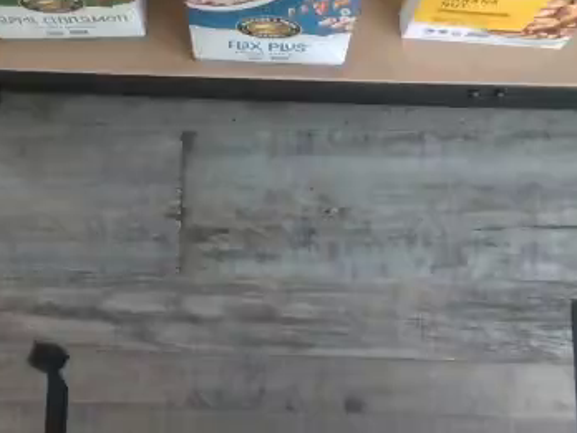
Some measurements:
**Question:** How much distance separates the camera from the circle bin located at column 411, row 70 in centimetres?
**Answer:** can't see any circle bin

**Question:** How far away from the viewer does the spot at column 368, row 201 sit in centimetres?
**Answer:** roughly 90.2 cm

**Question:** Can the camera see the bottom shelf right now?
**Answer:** yes

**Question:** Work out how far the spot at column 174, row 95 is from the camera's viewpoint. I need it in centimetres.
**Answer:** roughly 90.3 cm

